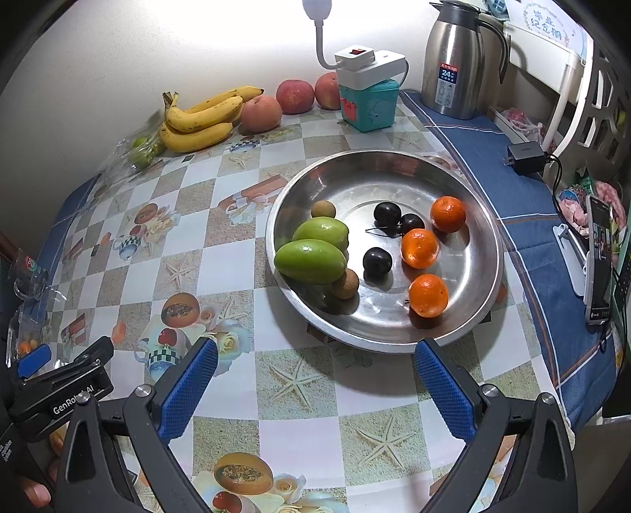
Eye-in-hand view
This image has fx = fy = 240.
True or false: the dark fruit at (378, 261) is not larger than the steel bowl at (378, 321) in real life? true
Along a one-metre shelf, which could you line up more of, end to end: the dark fruit at (378, 261) or the steel bowl at (378, 321)? the dark fruit
